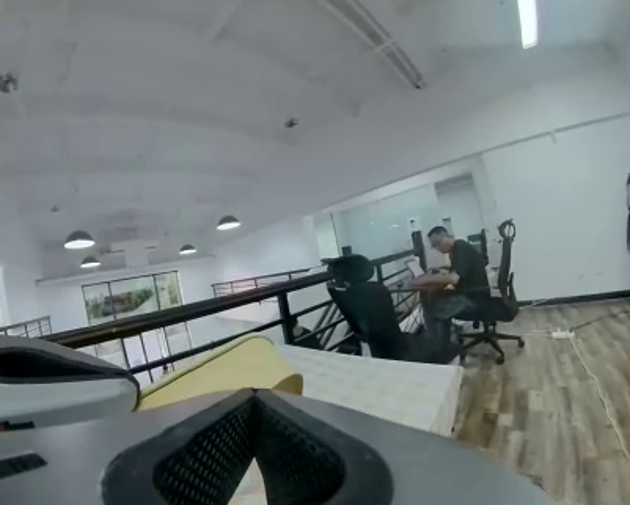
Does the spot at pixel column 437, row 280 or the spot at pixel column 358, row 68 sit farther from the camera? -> the spot at pixel column 358, row 68
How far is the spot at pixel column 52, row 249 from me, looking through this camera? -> 3.56 m
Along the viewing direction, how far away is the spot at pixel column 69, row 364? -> 0.08 m
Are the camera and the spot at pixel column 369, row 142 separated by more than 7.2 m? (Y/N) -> N
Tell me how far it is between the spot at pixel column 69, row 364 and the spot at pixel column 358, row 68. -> 4.08 m
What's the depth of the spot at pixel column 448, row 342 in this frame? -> 1.24 m
